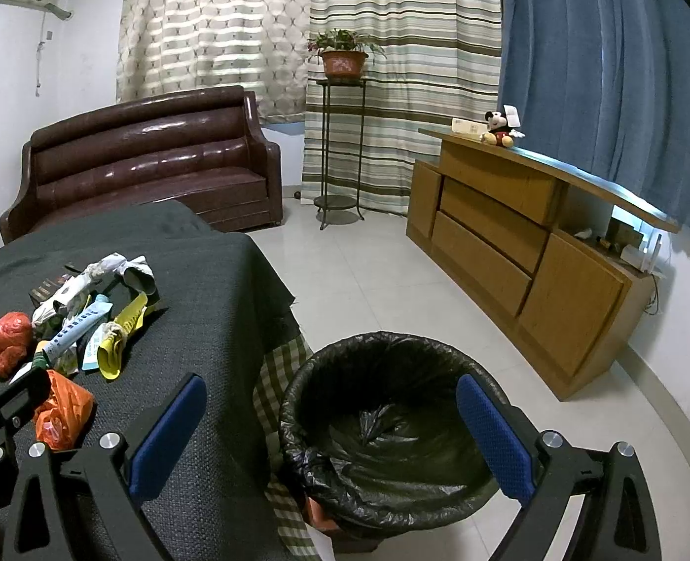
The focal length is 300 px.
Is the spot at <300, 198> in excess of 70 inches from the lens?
yes
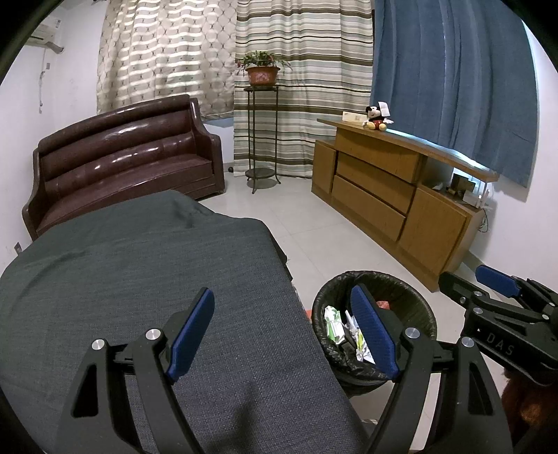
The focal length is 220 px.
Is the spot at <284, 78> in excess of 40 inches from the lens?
yes
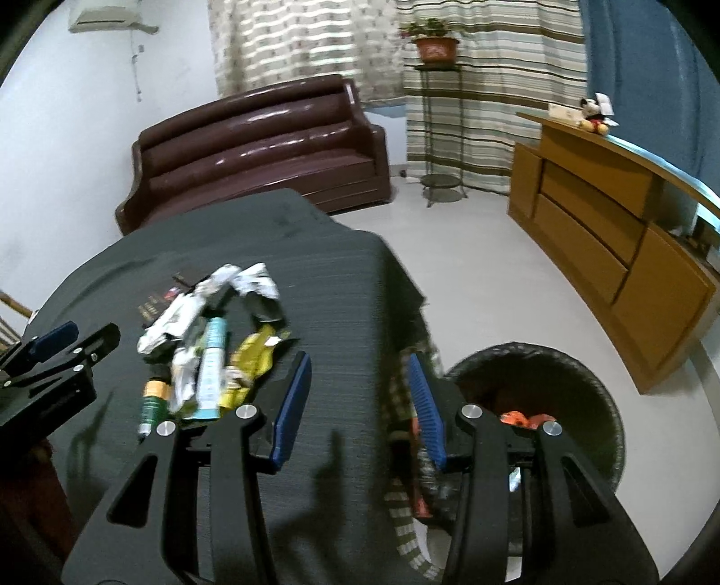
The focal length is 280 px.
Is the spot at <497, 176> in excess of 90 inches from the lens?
no
